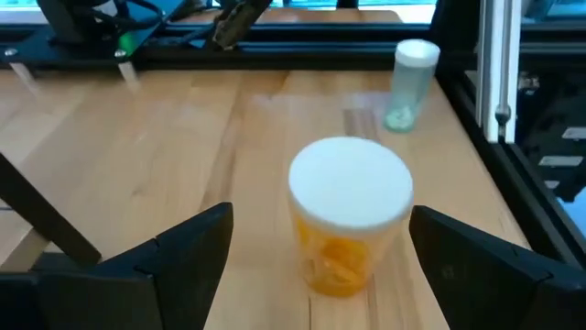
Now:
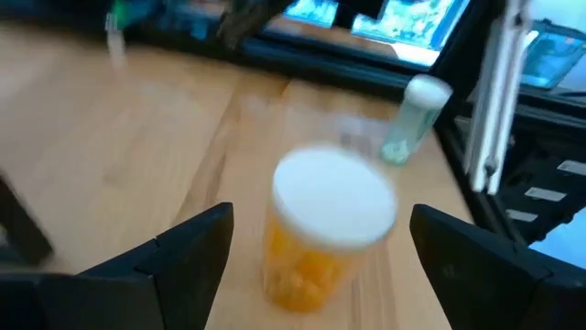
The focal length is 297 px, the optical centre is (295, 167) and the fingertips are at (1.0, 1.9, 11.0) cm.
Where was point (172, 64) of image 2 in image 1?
[179, 81]
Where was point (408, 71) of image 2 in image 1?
[412, 34]
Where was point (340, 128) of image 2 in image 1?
[342, 108]
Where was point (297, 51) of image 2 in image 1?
[293, 41]
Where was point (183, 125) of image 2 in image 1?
[194, 134]
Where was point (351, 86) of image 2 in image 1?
[350, 63]
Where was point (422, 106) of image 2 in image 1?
[413, 68]
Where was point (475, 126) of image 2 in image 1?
[480, 75]
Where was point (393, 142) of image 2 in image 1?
[395, 110]
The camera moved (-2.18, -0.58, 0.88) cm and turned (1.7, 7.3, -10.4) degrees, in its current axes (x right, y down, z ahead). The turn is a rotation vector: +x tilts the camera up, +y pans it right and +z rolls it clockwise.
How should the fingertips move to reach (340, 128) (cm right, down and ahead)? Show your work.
In image 1: (342, 108)
Lens distortion: small
Without the rotation = (342, 108) rotated by (-1.7, -7.3, 10.4) degrees = (313, 124)
Shift in x = 313 - 340 = -27 px
Pixels from centre = 313 - 295 = 18 px
Depth = (focal length * move right - pixels from centre * move ahead) / shift = (297 * (-2.18) - 18 * 0.88) / (-27) = (-647.46 - 15.84) / (-27) = -663.3 / (-27) = 24.6 cm
Right of the camera = (x - centre x) * depth / focal length = (340 - 295) * 24.6 / 297 = 3.7 cm
Down from the camera = (y - centre y) * depth / focal length = (128 - 167) * 24.6 / 297 = -3.2 cm
From the fingertips = (right, down, depth) - fingertips = (3.7, -3.2, 24.6) - (1.0, 1.9, 11.0) = (2.7, -5.1, 13.6) cm
Is that point where the fingertips would close? no
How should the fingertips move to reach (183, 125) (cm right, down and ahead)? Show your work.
In image 1: (194, 134)
Lens distortion: small
Without the rotation = (194, 134) rotated by (-1.7, -7.3, 10.4) degrees = (158, 119)
Shift in x = 158 - 183 = -25 px
Pixels from centre = 158 - 295 = -137 px
Depth = (focal length * move right - pixels from centre * move ahead) / shift = (297 * (-2.18) - (-137) * 0.88) / (-25) = (-647.46 - (-120.56)) / (-25) = -526.9 / (-25) = 21.1 cm
Right of the camera = (x - centre x) * depth / focal length = (183 - 295) * 21.1 / 297 = -8.0 cm
Down from the camera = (y - centre y) * depth / focal length = (125 - 167) * 21.1 / 297 = -3.0 cm
From the fingertips = (right, down, depth) - fingertips = (-8.0, -3.0, 21.1) - (1.0, 1.9, 11.0) = (-9.0, -4.9, 10.1) cm
Is that point where the fingertips would close? no
